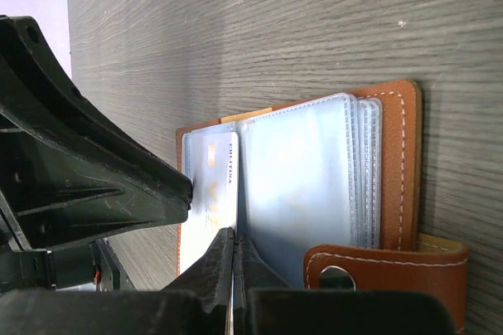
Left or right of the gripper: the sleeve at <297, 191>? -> right
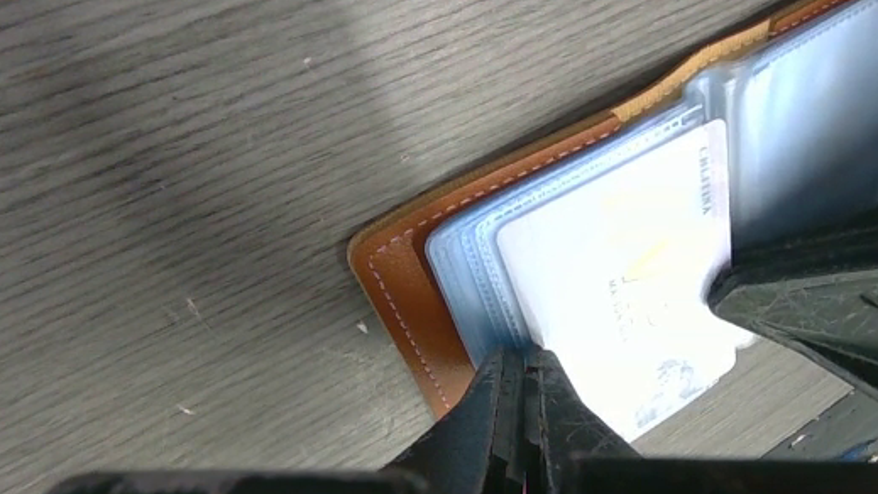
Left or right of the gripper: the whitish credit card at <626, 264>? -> right
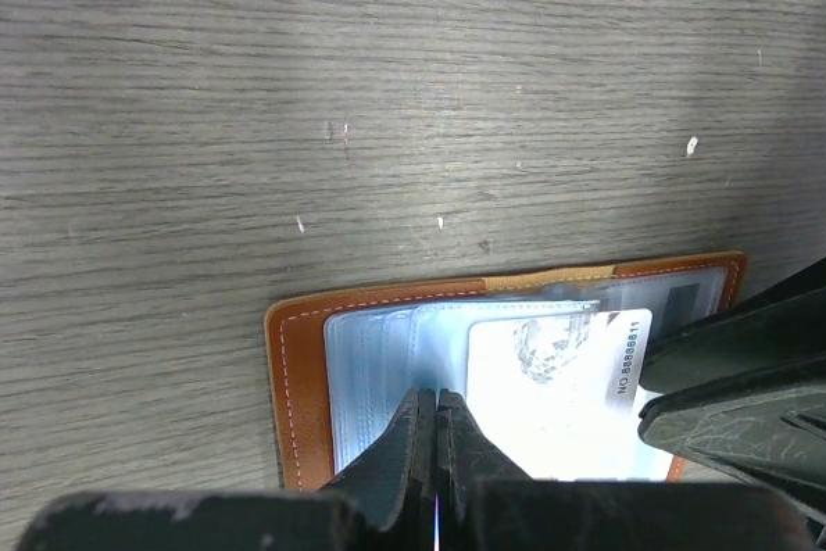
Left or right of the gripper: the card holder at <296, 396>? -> left
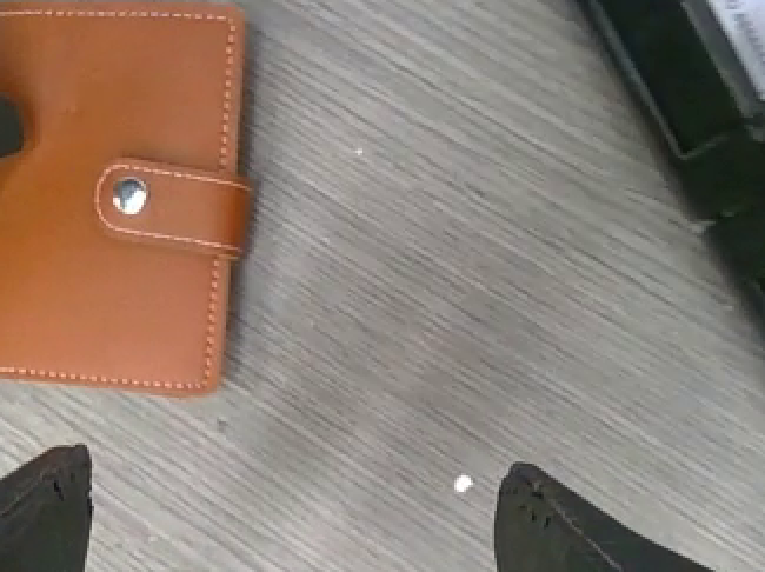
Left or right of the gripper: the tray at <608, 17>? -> right
